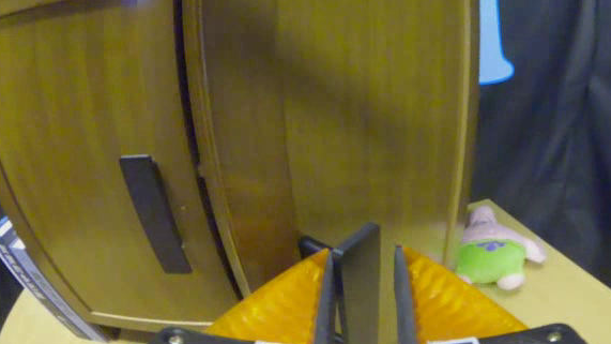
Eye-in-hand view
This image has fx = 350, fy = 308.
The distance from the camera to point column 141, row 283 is 14 in.
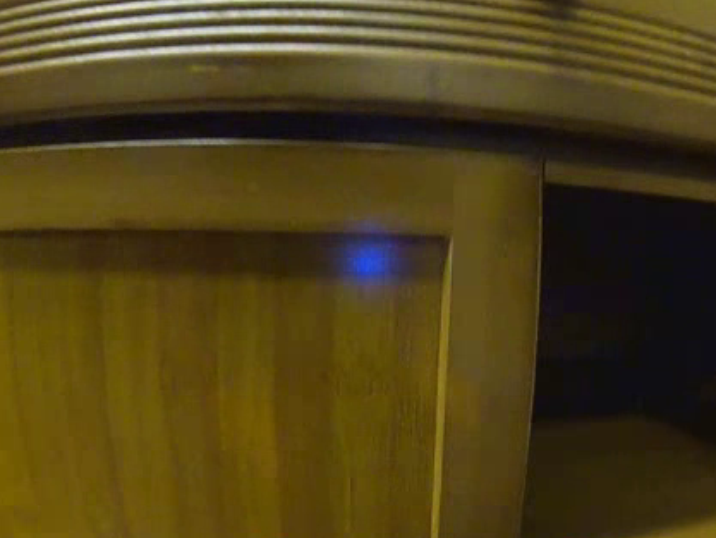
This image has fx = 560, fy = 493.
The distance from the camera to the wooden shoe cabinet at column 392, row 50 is 6 in.
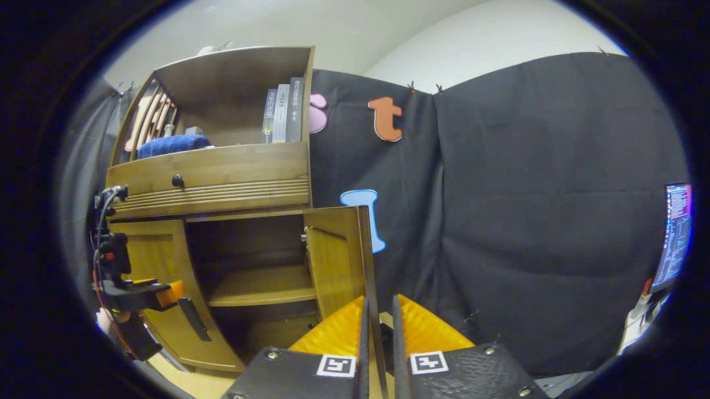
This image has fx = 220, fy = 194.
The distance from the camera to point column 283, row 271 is 25 in.
